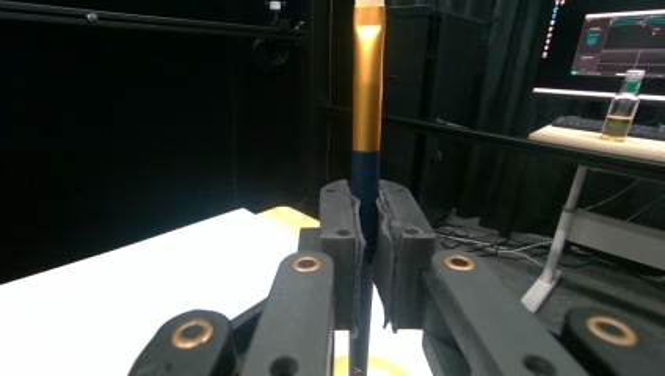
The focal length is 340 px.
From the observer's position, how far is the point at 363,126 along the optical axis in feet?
0.315

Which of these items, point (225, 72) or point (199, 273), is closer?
point (199, 273)

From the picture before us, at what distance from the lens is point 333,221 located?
0.279ft

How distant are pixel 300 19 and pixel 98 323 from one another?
4.069 feet

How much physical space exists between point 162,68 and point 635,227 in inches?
72.56

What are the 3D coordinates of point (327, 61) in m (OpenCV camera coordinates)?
(-0.020, -0.508, 1.373)

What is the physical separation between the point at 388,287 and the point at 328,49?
1.404 m

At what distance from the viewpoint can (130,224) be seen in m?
1.159

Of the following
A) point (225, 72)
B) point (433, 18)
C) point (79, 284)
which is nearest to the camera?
point (79, 284)

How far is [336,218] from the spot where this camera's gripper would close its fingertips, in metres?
0.027

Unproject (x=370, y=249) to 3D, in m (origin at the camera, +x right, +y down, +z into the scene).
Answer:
(0.012, 0.018, 0.101)

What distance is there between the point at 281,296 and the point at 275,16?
1368mm

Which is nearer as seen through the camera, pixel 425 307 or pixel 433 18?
pixel 425 307

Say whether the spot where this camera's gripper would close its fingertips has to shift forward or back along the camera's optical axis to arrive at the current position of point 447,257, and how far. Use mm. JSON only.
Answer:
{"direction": "back", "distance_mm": 38}

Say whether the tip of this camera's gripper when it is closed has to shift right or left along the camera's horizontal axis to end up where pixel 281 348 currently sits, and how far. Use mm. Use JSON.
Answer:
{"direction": "left", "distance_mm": 16}

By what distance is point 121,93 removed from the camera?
40.16 inches

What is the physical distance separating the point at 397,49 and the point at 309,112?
491 millimetres

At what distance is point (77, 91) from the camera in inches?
36.77

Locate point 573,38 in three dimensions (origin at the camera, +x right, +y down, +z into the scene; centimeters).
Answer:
(93.3, -57.9, 130.7)

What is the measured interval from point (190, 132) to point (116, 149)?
251 mm

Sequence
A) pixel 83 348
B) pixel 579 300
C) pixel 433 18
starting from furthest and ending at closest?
pixel 579 300 → pixel 433 18 → pixel 83 348

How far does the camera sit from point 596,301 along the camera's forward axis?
1.512 m

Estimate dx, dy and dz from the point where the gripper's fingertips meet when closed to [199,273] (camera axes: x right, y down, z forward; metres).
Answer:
(-0.191, 0.112, 0.359)

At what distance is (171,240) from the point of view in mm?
546

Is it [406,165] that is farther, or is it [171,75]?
[406,165]

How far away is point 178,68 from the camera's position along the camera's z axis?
1.131 m

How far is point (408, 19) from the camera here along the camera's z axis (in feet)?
4.708
